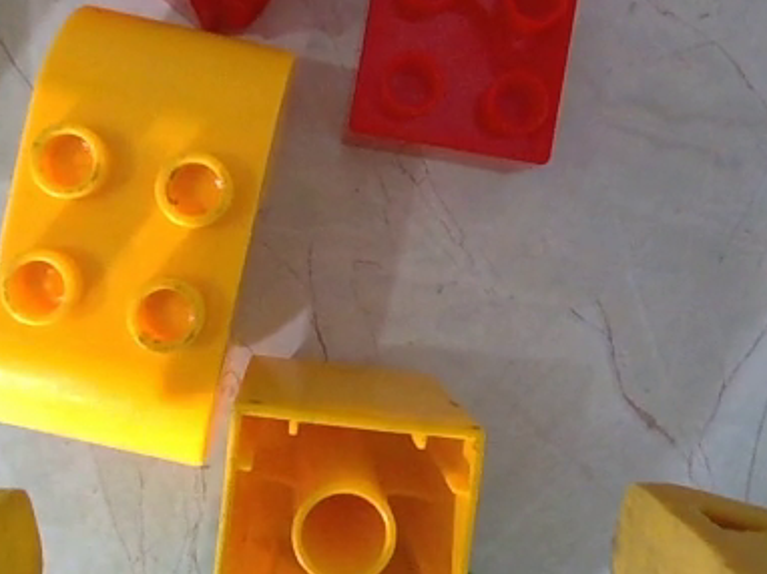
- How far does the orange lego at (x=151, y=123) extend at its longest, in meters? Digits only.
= 0.057
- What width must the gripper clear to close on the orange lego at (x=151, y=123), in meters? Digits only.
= 0.030
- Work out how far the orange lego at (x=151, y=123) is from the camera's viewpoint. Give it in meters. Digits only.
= 0.101
